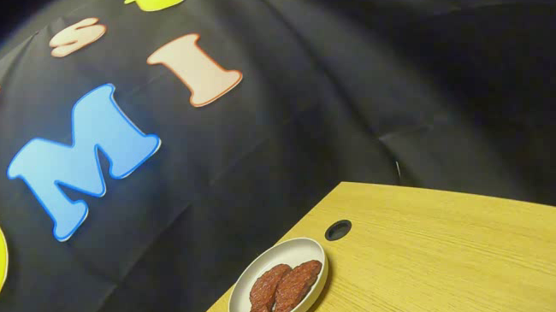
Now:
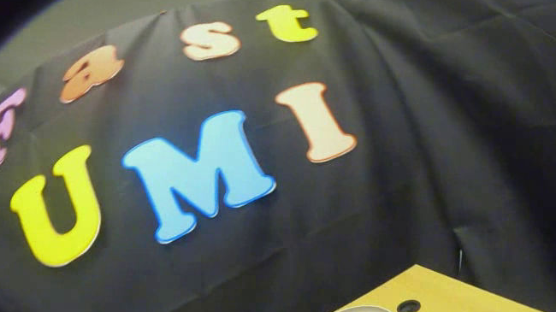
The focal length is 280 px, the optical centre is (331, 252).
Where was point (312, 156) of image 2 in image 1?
[195, 101]
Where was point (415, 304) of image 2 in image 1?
[345, 225]
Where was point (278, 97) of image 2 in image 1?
[150, 59]
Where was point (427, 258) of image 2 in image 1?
[355, 172]
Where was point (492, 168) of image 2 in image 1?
[401, 66]
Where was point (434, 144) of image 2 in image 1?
[329, 58]
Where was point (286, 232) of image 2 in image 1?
[186, 187]
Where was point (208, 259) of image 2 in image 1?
[113, 241]
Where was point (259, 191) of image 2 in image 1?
[145, 153]
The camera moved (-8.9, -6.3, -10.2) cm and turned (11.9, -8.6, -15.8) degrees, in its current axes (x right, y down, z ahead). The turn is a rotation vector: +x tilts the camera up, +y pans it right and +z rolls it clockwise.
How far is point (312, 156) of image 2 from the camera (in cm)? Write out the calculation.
Same point in image 1: (195, 101)
Lens distortion: too large to triangulate
Estimated depth: about 80.0 cm
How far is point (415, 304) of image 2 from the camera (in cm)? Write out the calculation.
Same point in image 1: (345, 225)
Lens distortion: too large to triangulate
Estimated depth: about 58.9 cm
